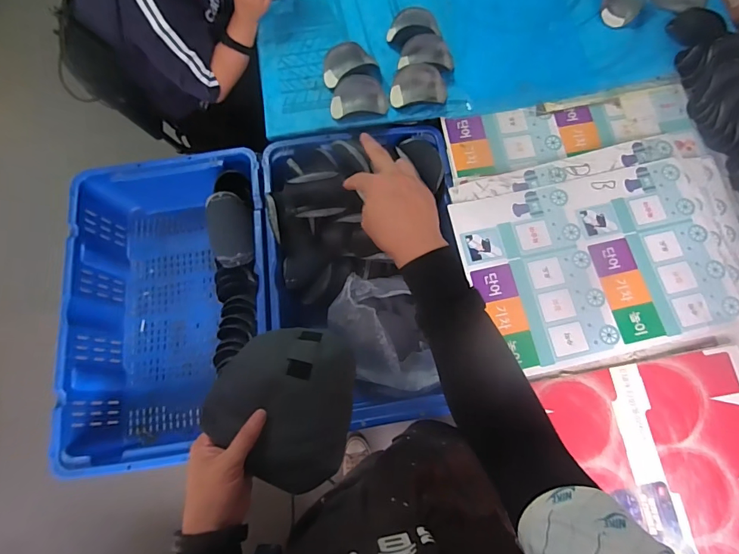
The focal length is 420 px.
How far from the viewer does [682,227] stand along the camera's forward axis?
0.87 metres

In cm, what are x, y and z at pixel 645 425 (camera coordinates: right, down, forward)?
(53.9, 28.9, 76.5)

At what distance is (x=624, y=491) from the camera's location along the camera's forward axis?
0.74 metres

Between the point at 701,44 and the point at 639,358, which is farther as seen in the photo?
the point at 701,44

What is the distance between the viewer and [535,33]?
106.6 centimetres

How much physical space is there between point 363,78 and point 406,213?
0.75 meters

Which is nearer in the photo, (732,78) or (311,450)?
(311,450)

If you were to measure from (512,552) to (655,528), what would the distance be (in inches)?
23.60

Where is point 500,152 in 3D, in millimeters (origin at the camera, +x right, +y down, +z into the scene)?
(313, -294, 959)

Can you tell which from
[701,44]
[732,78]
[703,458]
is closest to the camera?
[703,458]

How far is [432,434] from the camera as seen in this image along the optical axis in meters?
0.75

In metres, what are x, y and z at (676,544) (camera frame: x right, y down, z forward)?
(0.559, 0.486, 0.709)

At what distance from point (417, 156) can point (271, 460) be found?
727 millimetres

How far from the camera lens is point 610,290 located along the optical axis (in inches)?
33.12

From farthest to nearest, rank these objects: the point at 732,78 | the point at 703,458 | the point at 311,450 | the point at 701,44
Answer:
the point at 701,44 > the point at 732,78 > the point at 703,458 > the point at 311,450

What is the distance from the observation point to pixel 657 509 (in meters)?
0.72

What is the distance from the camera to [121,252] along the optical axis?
3.840ft

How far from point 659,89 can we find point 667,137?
0.14 m

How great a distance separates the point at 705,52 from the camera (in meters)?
0.91

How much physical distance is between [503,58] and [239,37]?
2.264 feet

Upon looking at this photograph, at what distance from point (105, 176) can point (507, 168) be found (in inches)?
38.56

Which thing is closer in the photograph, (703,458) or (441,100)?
(703,458)

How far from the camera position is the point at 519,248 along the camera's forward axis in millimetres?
876
